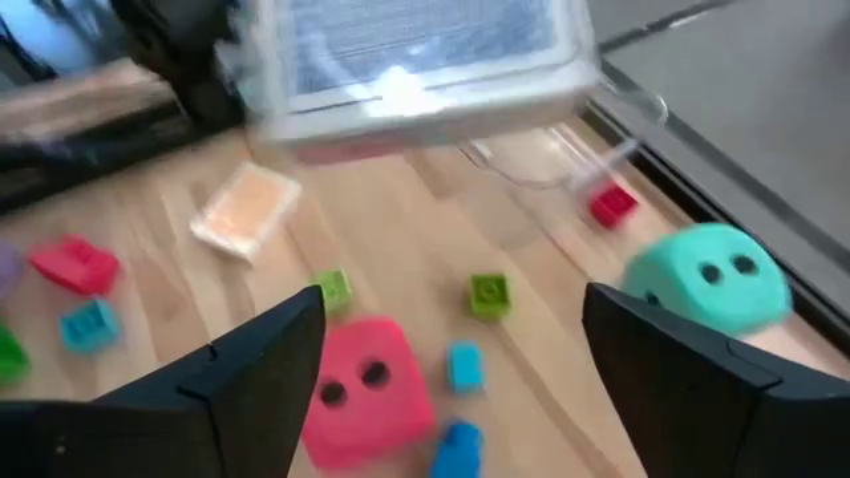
**Which edge should a side-to-side scan start from, right or left, if the red die at <369, 416> is meant to come after the red block at <75, 264>?
(A) left
(B) right**
A

**Gripper's trailing side when heading for the blue block at <89, 327>, camera view: right or left?
(A) right
(B) left**
A

**Suppose the image were accidentally flipped horizontally. Would the teal die at <707, 274> then show up to the left or right of the red die at <369, 416>?
(A) right
(B) left**
B

**Spin the picture a full turn in its own plane. Which side of the blue block at <89, 327> is the teal die at <707, 274> on then, left or right?
(A) left
(B) right**
B

**If this photo were printed on thin paper and viewed from the printed side, on which side would the red block at <75, 264> be: right or left?
(A) right
(B) left**
B

